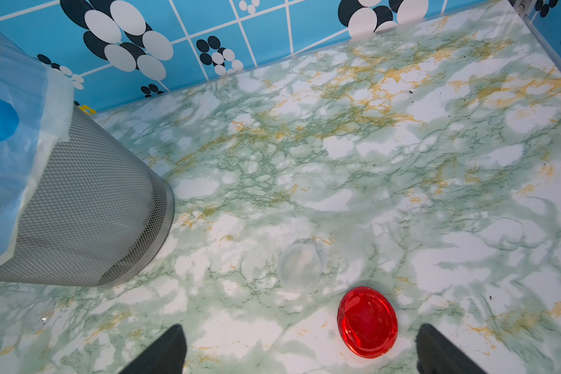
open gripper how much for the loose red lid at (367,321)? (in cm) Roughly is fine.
6 centimeters
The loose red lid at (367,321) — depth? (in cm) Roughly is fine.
25 centimeters
